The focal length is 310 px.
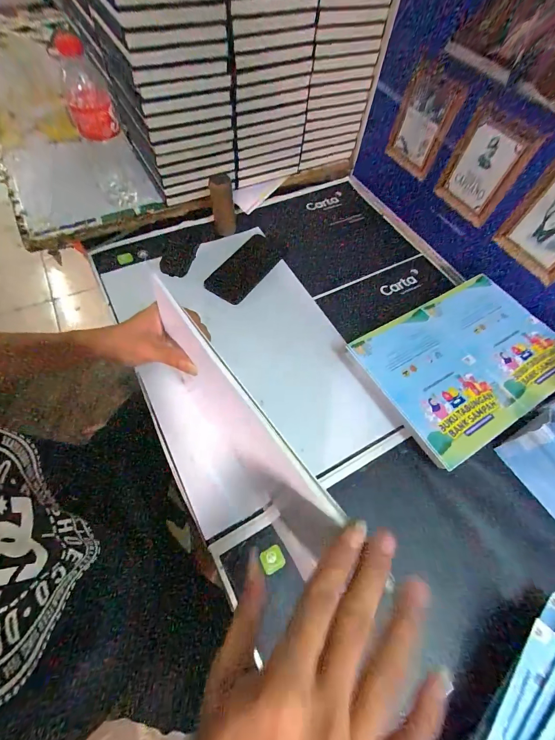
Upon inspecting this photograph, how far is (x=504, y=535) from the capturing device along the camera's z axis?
40.3 cm

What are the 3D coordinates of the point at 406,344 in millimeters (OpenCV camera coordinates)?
(199, -40, 477)

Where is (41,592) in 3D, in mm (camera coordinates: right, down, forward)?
(-198, 187, 262)

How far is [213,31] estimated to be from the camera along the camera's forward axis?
46.4cm

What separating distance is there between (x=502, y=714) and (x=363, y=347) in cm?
40.0

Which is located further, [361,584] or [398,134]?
[398,134]

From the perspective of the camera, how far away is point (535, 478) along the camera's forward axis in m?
0.417

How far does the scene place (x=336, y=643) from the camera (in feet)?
0.518

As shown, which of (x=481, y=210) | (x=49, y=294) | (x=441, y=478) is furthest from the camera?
(x=49, y=294)

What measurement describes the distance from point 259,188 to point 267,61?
0.202 meters

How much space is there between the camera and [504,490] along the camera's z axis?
43.5 centimetres

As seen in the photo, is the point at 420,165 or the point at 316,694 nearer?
the point at 316,694

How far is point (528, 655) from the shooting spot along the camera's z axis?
30.4 cm

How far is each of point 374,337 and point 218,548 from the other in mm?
359

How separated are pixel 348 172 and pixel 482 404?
66.3 centimetres

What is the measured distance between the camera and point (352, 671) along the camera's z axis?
152 mm

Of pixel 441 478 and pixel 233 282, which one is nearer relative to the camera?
pixel 441 478

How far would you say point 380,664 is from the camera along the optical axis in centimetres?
15.9

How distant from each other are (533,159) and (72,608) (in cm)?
85.1

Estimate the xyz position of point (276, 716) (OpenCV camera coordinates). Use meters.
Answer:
(-0.001, 0.154, 0.139)

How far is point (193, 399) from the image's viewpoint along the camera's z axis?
0.452m

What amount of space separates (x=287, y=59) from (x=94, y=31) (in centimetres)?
33.4

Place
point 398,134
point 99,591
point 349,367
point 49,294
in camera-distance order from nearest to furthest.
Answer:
point 99,591
point 349,367
point 398,134
point 49,294
